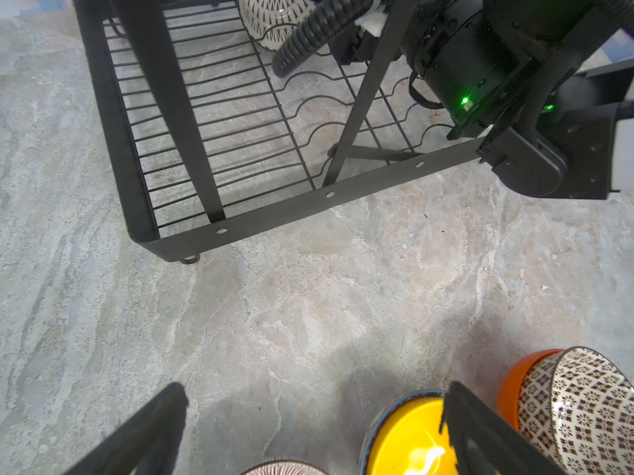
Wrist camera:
On which side, left or right, of the fingers is the orange bowl located at (x=508, y=396)?
[a] right
[b] left

[a] right

What move do the gripper fingers need, in their own frame, to reach the black dish rack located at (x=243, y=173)?
[a] right 2.9 inches, down 0.8 inches, forward 9.0 inches
[b] left 2.9 inches, down 0.8 inches, forward 9.0 inches
[c] left 2.9 inches, up 0.8 inches, forward 9.0 inches
[d] right 2.9 inches, up 0.8 inches, forward 9.0 inches

[c] left 2.9 inches, up 0.8 inches, forward 9.0 inches

Camera distance of the white patterned bowl located at (x=584, y=419)?
[a] 6.0 inches
[b] 9.3 inches
[c] 14.5 inches

[b] 9.3 inches

The yellow bowl located at (x=405, y=447) sits on which side of the fingers, left or right?
[a] right
[b] left

[a] right

Moving forward 5 inches along where it's aimed, does the hand stay short of the orange bowl located at (x=508, y=396)?
[a] Yes
[b] No

[b] No

Shift the hand to face the white patterned bowl located at (x=584, y=419): how much over and up or down?
[a] left 9.5 inches, down 5.9 inches
[b] right 9.5 inches, down 5.9 inches
[c] left 9.5 inches, up 5.9 inches
[d] right 9.5 inches, up 5.9 inches

[b] right 9.5 inches, down 5.9 inches

Robot, how far forward along the tool axis is the yellow bowl located at (x=405, y=447) from your fingertips?
[a] 3.0 inches
[b] 1.2 inches
[c] 1.9 inches

[c] 1.9 inches

